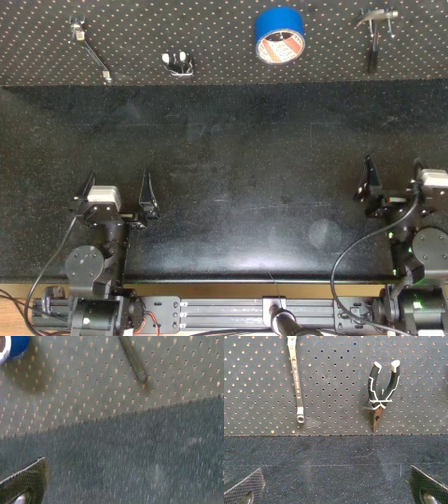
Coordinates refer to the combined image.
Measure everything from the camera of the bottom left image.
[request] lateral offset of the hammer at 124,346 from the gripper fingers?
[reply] About 0.022 m to the left.
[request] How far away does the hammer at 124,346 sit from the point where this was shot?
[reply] About 0.297 m from the camera.
